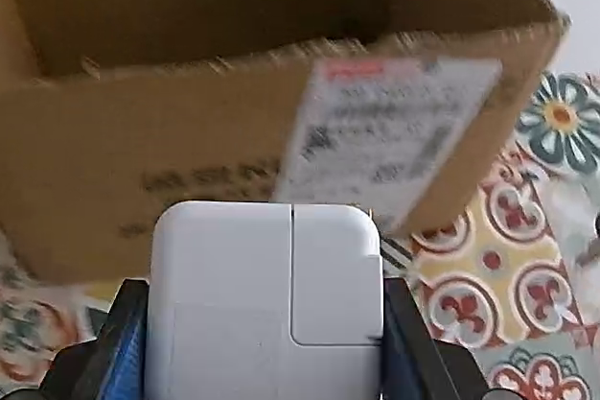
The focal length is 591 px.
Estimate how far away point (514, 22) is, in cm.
23.3
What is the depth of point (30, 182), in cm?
21.3
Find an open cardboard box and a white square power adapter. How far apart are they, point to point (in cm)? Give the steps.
Open cardboard box: at (212, 33), depth ≈ 36.1 cm
White square power adapter: at (266, 316), depth ≈ 10.2 cm
Gap across the image ≈ 10.6 cm
Depth gap = 36.1 - 10.2 = 25.9 cm
Total distance = √(gap across the image² + depth gap²) = √(10.6² + 25.9²) = 28.0 cm
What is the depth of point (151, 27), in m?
0.347
